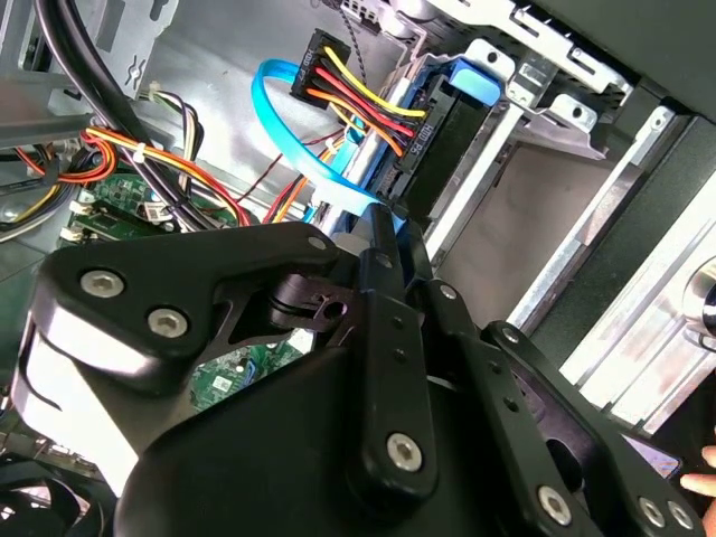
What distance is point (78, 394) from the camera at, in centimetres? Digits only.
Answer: 6.8
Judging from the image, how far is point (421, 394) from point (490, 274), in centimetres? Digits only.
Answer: 18.9
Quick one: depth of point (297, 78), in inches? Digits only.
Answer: 6.2
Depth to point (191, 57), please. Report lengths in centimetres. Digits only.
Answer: 28.5
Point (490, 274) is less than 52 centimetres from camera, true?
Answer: yes
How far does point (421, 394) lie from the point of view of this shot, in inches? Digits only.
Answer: 3.1
